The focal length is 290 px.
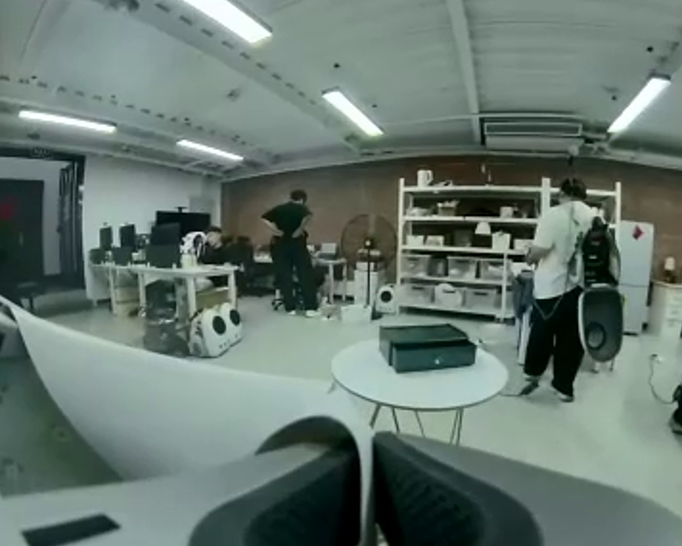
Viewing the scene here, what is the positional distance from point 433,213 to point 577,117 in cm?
231.4

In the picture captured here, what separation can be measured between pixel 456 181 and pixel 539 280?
299.4cm

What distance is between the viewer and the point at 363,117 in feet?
10.27

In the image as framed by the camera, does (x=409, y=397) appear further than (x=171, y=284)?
No

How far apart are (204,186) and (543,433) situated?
7030 mm

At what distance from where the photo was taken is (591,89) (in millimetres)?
2161

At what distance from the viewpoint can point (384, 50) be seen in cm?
236.3

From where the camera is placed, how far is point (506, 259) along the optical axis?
334.4 centimetres

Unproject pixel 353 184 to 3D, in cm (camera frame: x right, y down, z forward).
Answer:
(20.9, -159.0, 510.8)

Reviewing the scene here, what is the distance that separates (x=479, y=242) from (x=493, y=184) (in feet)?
3.33

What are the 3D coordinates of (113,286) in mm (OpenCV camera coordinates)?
(-3378, 159, 3776)

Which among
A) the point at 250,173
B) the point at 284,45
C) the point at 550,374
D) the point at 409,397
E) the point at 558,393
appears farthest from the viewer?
the point at 250,173

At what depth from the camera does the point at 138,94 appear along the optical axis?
116.08 inches

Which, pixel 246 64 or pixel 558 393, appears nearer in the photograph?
pixel 558 393

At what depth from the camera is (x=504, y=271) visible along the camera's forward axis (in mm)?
3343

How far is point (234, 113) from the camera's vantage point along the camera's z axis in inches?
150.28

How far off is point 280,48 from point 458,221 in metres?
3.03

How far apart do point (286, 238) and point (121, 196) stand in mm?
3617

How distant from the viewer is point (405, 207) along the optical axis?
4.42m

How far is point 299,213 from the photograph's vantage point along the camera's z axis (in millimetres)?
3734

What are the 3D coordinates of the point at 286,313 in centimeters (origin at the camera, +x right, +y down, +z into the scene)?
(-80.6, 58.5, 420.5)

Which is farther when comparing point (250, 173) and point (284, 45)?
point (250, 173)

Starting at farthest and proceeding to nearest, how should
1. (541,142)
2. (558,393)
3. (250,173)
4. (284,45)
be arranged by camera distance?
(250,173), (541,142), (284,45), (558,393)
